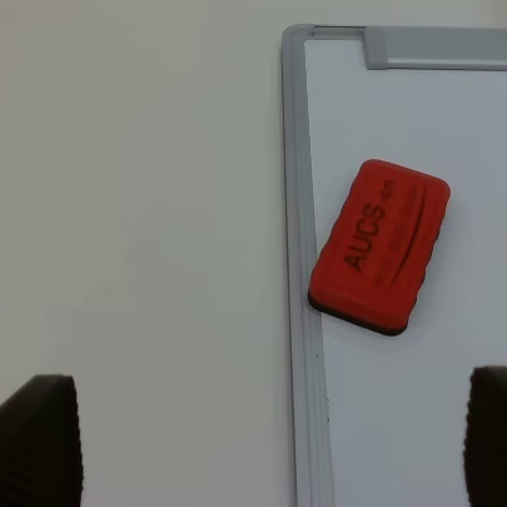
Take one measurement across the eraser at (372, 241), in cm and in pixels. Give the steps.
True span ~ 5.6 cm
Endpoints: (333, 227), (427, 262)
Apparent span = sqrt((427 - 333)**2 + (262 - 227)**2) = 100 px
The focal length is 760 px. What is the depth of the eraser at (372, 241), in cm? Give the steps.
Distance = focal length * true span / apparent span = 760 * 5.6 / 100 = 42.6 cm
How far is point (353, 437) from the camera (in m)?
0.384
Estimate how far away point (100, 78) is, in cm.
55.7
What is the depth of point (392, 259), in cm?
43.0
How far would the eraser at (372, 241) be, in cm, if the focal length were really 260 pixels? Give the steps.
Distance = focal length * true span / apparent span = 260 * 5.6 / 100 = 14.6 cm
